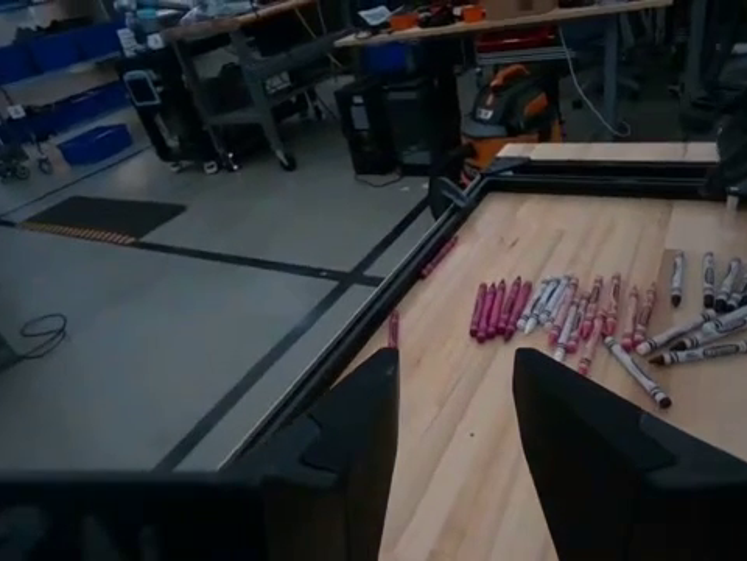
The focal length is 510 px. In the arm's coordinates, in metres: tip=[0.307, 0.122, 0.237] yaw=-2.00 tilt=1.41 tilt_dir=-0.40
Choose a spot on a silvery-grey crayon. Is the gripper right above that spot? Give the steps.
Silvery-grey crayon: pixel (632, 368)
Where the gripper would land: below the image
Offset right in the image ≈ 0.125 m
Offset up in the image ≈ 0.236 m
Image right, in the arm's axes = (cos(yaw), sin(yaw)) = (cos(-2.00), sin(-2.00)) = (-0.416, -0.909)
Image up, in the arm's axes = (-sin(yaw), cos(yaw)) = (0.909, -0.416)
Move = offset right · image right + offset up · image up = 0.125 · (-0.416, -0.909) + 0.236 · (0.909, -0.416) = (0.163, -0.212) m
Goal = tip + move = (0.307, 0.122) + (0.163, -0.212) = (0.470, -0.090) m
Distance to move = √(0.163² + (-0.212)²) = 0.267 m
Lined up (within 0.02 m)? 0.267 ≥ 0.02, so no
